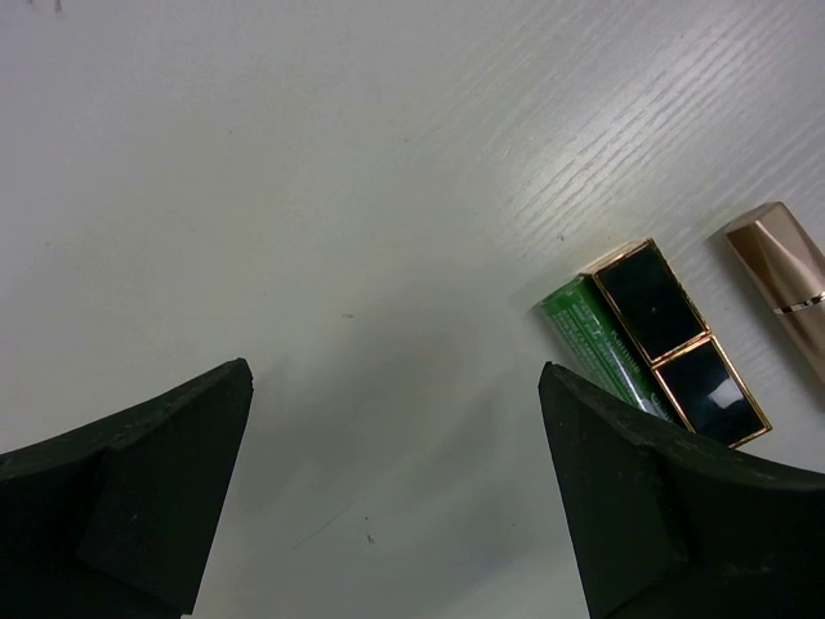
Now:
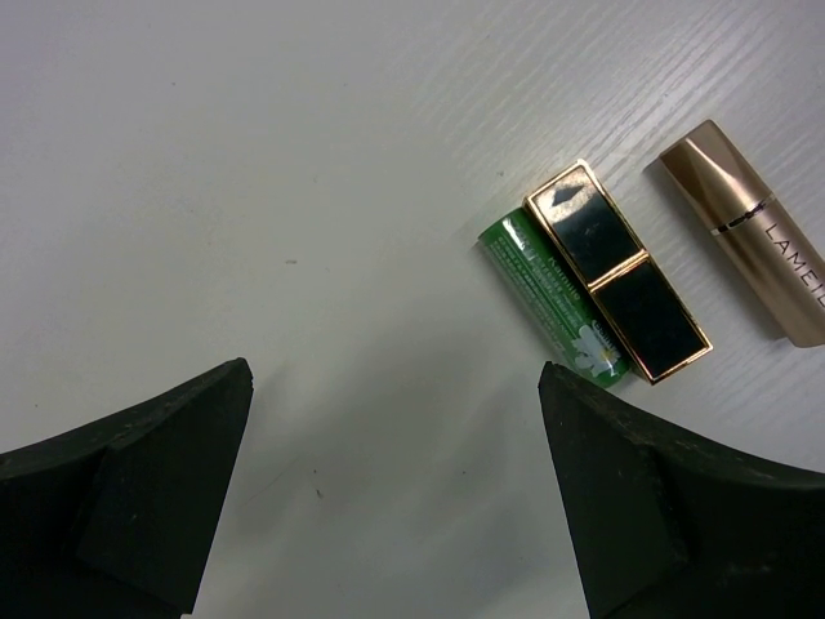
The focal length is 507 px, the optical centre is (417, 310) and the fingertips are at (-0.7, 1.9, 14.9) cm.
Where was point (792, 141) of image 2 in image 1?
out of view
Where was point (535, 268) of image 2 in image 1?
[598, 342]
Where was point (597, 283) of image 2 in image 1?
[659, 360]
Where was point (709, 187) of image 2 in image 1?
[776, 269]
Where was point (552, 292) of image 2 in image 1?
[613, 365]
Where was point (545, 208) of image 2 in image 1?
[610, 282]
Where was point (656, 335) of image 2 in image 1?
[716, 414]
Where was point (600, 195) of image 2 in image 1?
[666, 273]
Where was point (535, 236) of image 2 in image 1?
[599, 310]
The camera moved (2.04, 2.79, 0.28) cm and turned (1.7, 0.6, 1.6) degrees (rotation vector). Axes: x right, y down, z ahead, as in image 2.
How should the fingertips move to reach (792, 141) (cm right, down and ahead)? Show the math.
In image 1: out of view, so can't triangulate
Depth by eye ≈ 17.1 cm
Right of the camera ≈ 12.8 cm
Down from the camera ≈ -5.8 cm
From the fingertips = (right, down, depth) − fingertips = (12.8, -5.8, 17.1) − (-0.7, 1.9, 14.9) = (13.5, -7.7, 2.2) cm
Is that point where the fingertips would close? no
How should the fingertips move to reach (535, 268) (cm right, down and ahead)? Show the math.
In image 1: (598, 342)
Lens distortion: small
Corrected for the turn = (598, 342) rotated by (-1.7, -0.6, -1.6) degrees = (593, 352)
Shift in y = 352 − 268 = 84 px
Pixels from centre = 352 − 310 = 42 px
Depth = (focal length × move down − pixels from centre × move ahead) ÷ shift = (507 × 2.79 − 42 × 0.28) ÷ 84 = (1414.53 − 11.76) ÷ 84 = 1402.77 ÷ 84 = 16.7 cm
Right of the camera = (x − centre x) × depth ÷ focal length = (535 − 417) × 16.7 ÷ 507 = 3.9 cm
Down from the camera = (y − centre y) × depth ÷ focal length = (268 − 310) × 16.7 ÷ 507 = -1.4 cm
From the fingertips = (right, down, depth) − fingertips = (3.9, -1.4, 16.7) − (-0.7, 1.9, 14.9) = (4.6, -3.3, 1.8) cm
Is that point where the fingertips would close? no
